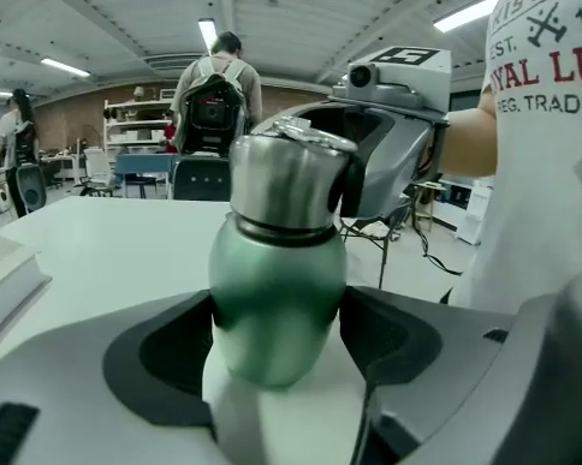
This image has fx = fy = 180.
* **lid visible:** Yes.
